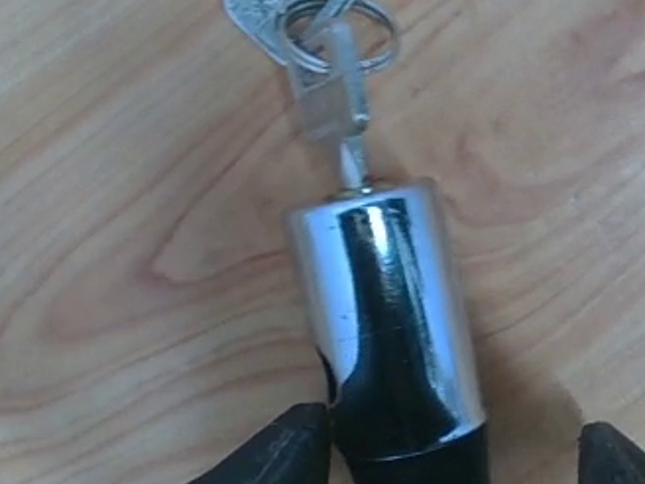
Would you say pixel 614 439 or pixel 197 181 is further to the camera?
pixel 197 181

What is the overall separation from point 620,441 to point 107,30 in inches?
4.08

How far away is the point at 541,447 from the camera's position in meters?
0.149

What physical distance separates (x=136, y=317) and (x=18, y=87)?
0.041 metres

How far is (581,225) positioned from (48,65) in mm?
91

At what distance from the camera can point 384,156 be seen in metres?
0.144

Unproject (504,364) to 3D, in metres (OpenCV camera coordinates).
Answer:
(0.032, 0.022, 0.147)

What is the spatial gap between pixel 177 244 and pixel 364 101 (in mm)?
40

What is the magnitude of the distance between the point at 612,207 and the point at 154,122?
78mm

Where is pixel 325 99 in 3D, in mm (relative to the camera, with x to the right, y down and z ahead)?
(1, -23, 143)

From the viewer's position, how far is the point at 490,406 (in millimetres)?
149

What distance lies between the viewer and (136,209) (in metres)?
0.150

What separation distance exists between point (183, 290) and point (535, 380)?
0.063 m

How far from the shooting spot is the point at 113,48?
14.7 centimetres

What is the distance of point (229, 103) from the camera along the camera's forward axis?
0.479 ft

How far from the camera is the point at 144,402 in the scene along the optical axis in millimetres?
155

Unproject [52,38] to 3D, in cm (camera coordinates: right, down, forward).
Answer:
(-4.2, -3.2, 14.7)

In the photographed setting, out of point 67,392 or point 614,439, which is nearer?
point 614,439

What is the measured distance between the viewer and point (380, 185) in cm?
14.4

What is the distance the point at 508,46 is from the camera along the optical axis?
0.140 m
